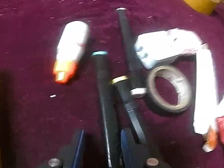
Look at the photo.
> How wide is the orange cap seen at [65, 70] from the gripper's point of view (mm)? Digits only.
21
